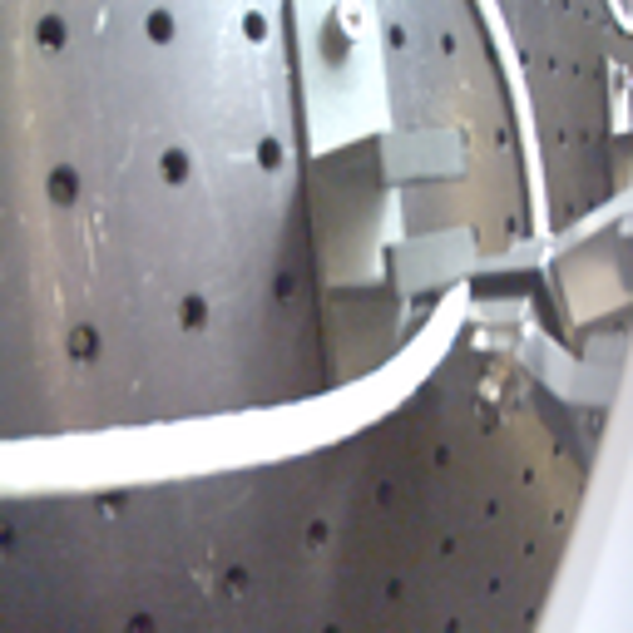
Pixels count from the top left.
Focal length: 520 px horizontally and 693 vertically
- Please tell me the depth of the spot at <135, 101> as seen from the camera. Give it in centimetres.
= 10
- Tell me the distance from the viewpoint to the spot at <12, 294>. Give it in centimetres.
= 9
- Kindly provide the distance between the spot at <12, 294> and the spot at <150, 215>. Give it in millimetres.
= 31
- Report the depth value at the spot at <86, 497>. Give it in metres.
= 0.10
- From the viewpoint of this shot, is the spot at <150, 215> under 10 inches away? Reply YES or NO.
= YES
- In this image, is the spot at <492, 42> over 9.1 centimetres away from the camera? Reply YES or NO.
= YES
